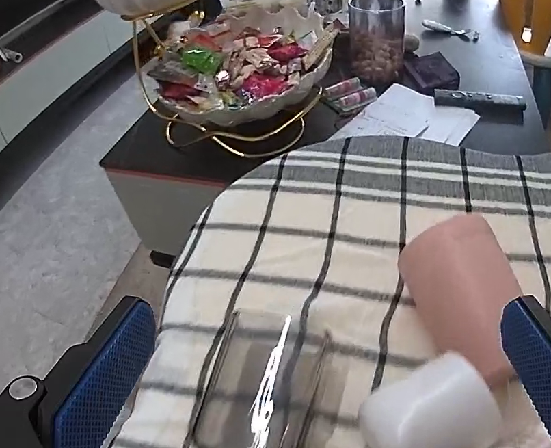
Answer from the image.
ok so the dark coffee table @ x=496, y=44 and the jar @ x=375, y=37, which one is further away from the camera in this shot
the dark coffee table
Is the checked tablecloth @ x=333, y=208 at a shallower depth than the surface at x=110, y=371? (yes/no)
no
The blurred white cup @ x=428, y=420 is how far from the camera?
approximately 0.188 m
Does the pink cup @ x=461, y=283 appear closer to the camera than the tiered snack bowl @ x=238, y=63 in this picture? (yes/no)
yes
